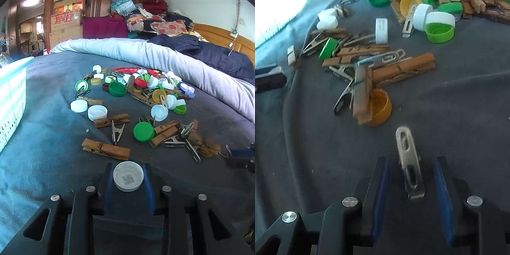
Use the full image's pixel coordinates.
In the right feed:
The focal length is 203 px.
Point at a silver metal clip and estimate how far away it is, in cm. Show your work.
Location: (409, 162)
Opposite edges: (402, 126), (417, 198)
Apparent size = √((417 − 402)² + (198 − 126)²) = 74 px
True size ≈ 4.7 cm
Depth = focal length × true size / apparent size = 203 × 4.7 / 74 = 12.9 cm
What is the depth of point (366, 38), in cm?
22.0
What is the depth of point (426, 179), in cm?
12.1
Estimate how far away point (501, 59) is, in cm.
16.9
